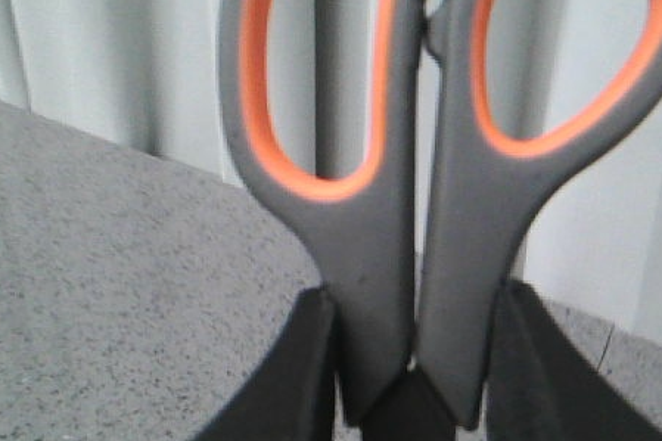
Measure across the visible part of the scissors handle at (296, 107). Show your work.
Actual size ≈ 3.2 cm
Opposite edges: (222, 101), (413, 117)
Apparent size = √((413 − 222)² + (117 − 101)²) = 192 px
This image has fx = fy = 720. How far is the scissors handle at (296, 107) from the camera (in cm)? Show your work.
Depth = focal length × actual size / apparent size = 720 × 3.2 / 192 = 12.0 cm
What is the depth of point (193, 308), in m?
0.413
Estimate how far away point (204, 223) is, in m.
0.485
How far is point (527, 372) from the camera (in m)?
0.086
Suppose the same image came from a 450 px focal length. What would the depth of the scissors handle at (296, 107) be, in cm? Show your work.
Depth = focal length × actual size / apparent size = 450 × 3.2 / 192 = 7.5 cm
